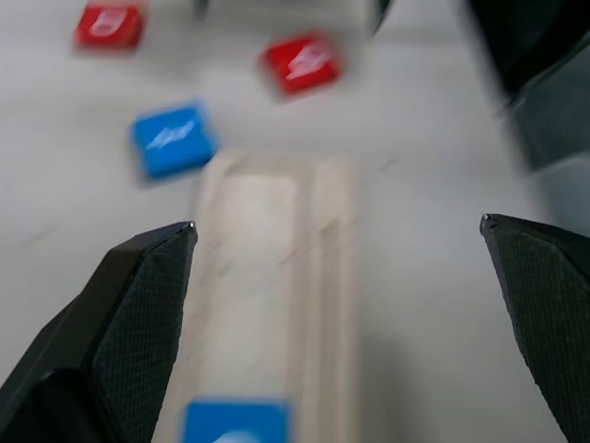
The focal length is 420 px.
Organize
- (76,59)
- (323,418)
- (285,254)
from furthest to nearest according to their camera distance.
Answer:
(76,59) > (285,254) > (323,418)

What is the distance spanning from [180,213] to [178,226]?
0.069 m

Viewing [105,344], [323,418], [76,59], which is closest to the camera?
[105,344]

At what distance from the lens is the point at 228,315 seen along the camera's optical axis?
143 millimetres

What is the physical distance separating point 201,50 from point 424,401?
186mm

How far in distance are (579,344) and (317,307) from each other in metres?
0.087

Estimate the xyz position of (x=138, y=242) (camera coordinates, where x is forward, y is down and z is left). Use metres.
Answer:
(0.082, 0.004, 0.030)

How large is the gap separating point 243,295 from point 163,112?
87mm

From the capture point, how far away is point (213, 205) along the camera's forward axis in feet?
0.539

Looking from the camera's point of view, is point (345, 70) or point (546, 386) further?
point (345, 70)

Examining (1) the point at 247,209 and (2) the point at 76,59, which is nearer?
(1) the point at 247,209

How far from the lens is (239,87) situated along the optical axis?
200mm

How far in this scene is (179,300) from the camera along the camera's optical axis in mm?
92

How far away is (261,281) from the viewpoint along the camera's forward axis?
0.489 ft

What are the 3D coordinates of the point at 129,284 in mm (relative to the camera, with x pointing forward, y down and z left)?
(68, 10, 27)

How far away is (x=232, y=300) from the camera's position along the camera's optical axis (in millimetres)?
145

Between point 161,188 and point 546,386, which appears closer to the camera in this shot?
point 546,386

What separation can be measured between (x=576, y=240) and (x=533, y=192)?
0.115 m

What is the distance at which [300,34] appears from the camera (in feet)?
0.722

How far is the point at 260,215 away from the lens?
0.163 metres

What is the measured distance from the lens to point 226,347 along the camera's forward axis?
0.137 m

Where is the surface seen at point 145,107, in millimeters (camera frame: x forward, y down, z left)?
(191, -52, 68)
